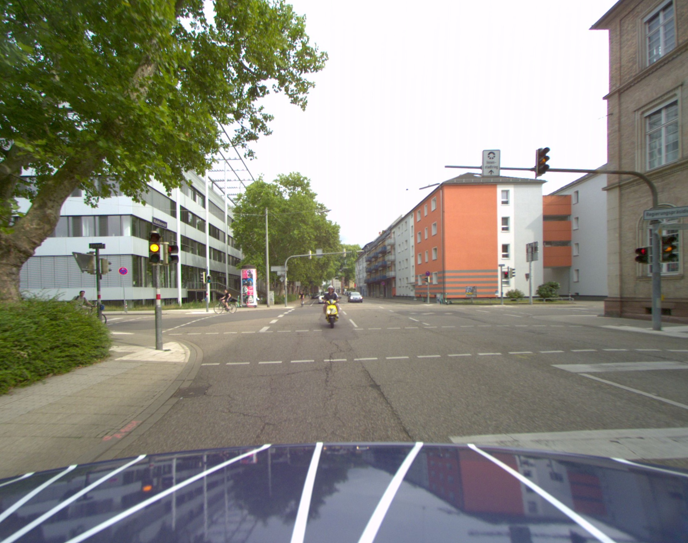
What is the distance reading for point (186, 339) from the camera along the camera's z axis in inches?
407

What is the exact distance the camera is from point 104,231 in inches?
1037

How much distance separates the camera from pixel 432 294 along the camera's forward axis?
34.7m

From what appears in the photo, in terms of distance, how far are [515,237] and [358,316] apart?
22.8 metres

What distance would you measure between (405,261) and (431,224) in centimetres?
1112

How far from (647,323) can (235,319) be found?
60.8ft

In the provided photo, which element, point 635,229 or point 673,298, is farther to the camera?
point 635,229

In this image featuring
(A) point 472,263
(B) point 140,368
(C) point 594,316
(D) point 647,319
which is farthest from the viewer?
(A) point 472,263

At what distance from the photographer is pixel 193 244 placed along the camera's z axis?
3966cm

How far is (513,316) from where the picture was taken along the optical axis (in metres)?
16.6

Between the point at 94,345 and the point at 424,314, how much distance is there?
1599 cm

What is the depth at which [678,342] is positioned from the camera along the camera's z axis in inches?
364

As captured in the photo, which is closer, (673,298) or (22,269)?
(22,269)

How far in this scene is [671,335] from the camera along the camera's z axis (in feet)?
33.6

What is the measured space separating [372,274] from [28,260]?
238 feet

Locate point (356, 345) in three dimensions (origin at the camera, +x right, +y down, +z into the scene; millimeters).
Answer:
(328, 2204, 8580)

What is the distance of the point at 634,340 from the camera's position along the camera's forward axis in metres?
9.30

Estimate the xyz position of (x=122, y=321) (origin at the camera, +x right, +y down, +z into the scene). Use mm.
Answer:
(-12689, 2843, 15656)

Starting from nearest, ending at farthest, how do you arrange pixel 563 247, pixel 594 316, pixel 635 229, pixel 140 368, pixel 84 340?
pixel 84 340 < pixel 140 368 < pixel 635 229 < pixel 594 316 < pixel 563 247

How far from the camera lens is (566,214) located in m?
34.7

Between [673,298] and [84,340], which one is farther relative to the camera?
[673,298]

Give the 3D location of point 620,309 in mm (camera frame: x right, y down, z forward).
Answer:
(12107, 1743, 14002)

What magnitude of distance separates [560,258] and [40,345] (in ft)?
134
